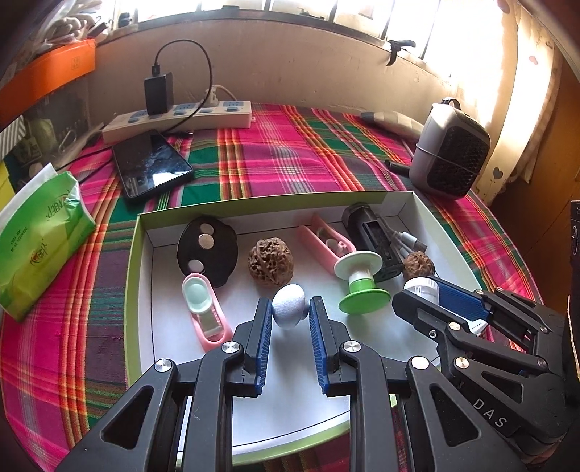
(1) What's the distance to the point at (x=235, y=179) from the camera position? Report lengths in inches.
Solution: 8.4 inches.
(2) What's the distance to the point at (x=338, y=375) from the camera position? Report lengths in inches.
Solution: 2.7 inches.
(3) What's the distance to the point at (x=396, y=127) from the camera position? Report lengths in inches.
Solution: 15.2 inches.
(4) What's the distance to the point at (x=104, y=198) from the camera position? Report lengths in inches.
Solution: 6.7 inches.
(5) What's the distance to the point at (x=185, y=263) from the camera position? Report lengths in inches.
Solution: 4.9 inches.
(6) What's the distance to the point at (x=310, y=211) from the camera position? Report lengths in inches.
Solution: 6.8 inches.
